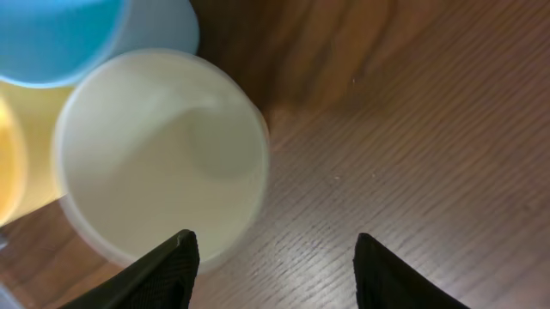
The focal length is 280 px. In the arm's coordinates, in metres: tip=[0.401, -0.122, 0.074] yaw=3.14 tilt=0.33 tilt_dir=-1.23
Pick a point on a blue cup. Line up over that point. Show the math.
Blue cup: at (62, 34)
Going straight down, the gripper lands at: (287, 193)
Error right in the image ≈ -0.080 m
Error up in the image ≈ 0.078 m
Image right, in the arm's axes = (cos(yaw), sin(yaw)) = (cos(3.14), sin(3.14)) = (-1.000, 0.002)
Image up, in the arm's axes = (-sin(yaw), cos(yaw)) = (-0.002, -1.000)
Move = error right × image right + error up × image up = -0.080 × (-1.000, 0.002) + 0.078 × (-0.002, -1.000) = (0.080, -0.078) m
New position = tip + move = (0.401, -0.122) + (0.080, -0.078) = (0.481, -0.200) m
Distance to move = √(0.080² + (-0.078)²) = 0.112 m
Lined up to begin with (within 0.02 m)? 0.112 ≥ 0.02, so no
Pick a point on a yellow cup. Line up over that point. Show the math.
Yellow cup: at (31, 106)
Going straight down, the gripper lands at: (287, 193)
Error right in the image ≈ -0.094 m
Error up in the image ≈ 0.051 m
Image right, in the arm's axes = (cos(yaw), sin(yaw)) = (cos(3.14), sin(3.14)) = (-1.000, 0.002)
Image up, in the arm's axes = (-sin(yaw), cos(yaw)) = (-0.002, -1.000)
Move = error right × image right + error up × image up = -0.094 × (-1.000, 0.002) + 0.051 × (-0.002, -1.000) = (0.094, -0.051) m
New position = tip + move = (0.401, -0.122) + (0.094, -0.051) = (0.495, -0.173) m
Distance to move = √(0.094² + (-0.051)²) = 0.107 m
Lined up to begin with (within 0.02 m)? 0.107 ≥ 0.02, so no
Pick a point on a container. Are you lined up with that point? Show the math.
Container: at (174, 124)
Going straight down, the gripper lands at: (287, 193)
Error right in the image ≈ -0.067 m
Error up in the image ≈ 0.044 m
Image right, in the arm's axes = (cos(yaw), sin(yaw)) = (cos(3.14), sin(3.14)) = (-1.000, 0.002)
Image up, in the arm's axes = (-sin(yaw), cos(yaw)) = (-0.002, -1.000)
Move = error right × image right + error up × image up = -0.067 × (-1.000, 0.002) + 0.044 × (-0.002, -1.000) = (0.067, -0.044) m
New position = tip + move = (0.401, -0.122) + (0.067, -0.044) = (0.468, -0.166) m
Distance to move = √(0.067² + (-0.044)²) = 0.080 m
Lined up (within 0.02 m)? 0.080 ≥ 0.02, so no
